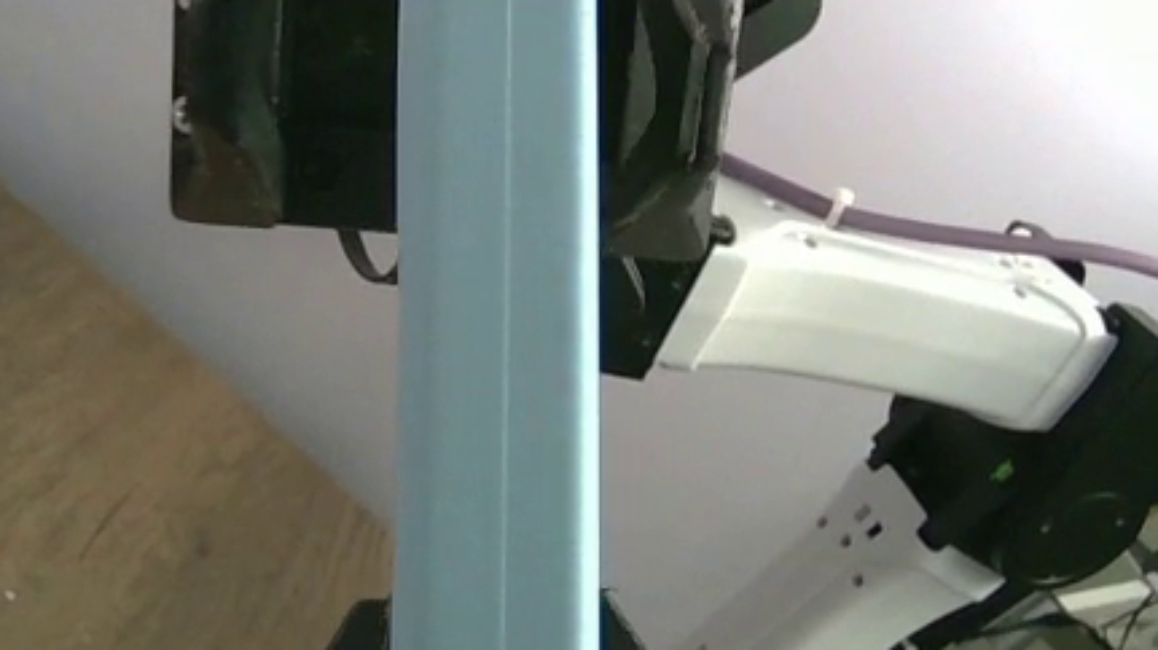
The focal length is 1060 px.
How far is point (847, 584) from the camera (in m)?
0.467
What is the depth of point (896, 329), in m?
0.370
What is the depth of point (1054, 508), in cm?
40.9
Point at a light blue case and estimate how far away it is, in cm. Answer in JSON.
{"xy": [495, 602], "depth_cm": 5.8}
